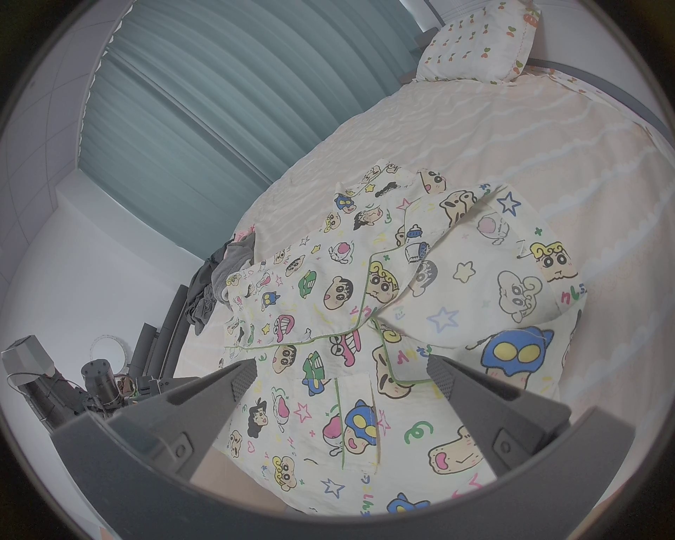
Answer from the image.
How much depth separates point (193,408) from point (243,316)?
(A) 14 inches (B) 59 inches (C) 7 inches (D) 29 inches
A
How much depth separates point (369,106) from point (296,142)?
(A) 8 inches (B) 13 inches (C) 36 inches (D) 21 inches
A
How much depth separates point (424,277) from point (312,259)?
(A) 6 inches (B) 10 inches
A
